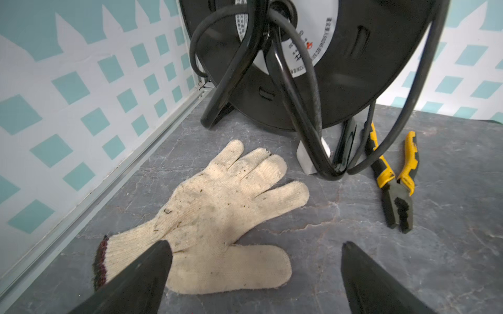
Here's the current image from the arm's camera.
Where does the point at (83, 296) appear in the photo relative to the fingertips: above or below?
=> below
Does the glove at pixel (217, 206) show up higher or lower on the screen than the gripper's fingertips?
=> higher
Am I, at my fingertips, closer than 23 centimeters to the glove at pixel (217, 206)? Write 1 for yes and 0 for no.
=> 1
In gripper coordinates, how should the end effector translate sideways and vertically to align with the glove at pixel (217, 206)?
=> left by 3.9 centimeters / down by 5.2 centimeters
